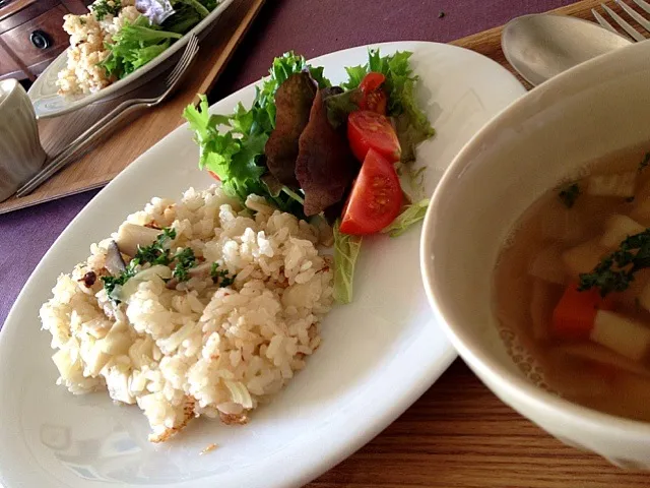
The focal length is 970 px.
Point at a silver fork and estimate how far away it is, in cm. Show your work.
Pixel: (112, 120)
Edge pixels: (16, 195), (197, 51)
Size in the image = √((197 − 16)² + (195 − 51)²) = 231 px
Physical size ≈ 15.7 cm
Distance = focal length × physical size ÷ size in the image = 970 × 15.7 ÷ 231 = 65.9 cm
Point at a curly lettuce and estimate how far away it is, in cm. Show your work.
Pixel: (248, 137)
Edge pixels: (230, 192), (276, 58)
Size in the image = √((276 − 230)² + (192 − 58)²) = 142 px
Physical size ≈ 7.4 cm
Distance = focal length × physical size ÷ size in the image = 970 × 7.4 ÷ 142 = 50.5 cm
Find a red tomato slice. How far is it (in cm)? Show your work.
Pixel: (373, 197)
Edge pixels: (359, 235), (386, 159)
Size in the image = √((386 − 359)² + (235 − 159)²) = 81 px
Physical size ≈ 3.8 cm
Distance = focal length × physical size ÷ size in the image = 970 × 3.8 ÷ 81 = 45.5 cm
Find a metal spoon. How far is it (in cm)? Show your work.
Pixel: (554, 45)
Edge pixels: (503, 49), (630, 41)
Size in the image = √((630 − 503)² + (49 − 41)²) = 127 px
Physical size ≈ 5.4 cm
Distance = focal length × physical size ÷ size in the image = 970 × 5.4 ÷ 127 = 41.2 cm
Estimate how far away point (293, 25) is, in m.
0.67
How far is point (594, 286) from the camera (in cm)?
30.9
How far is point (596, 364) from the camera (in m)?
0.30
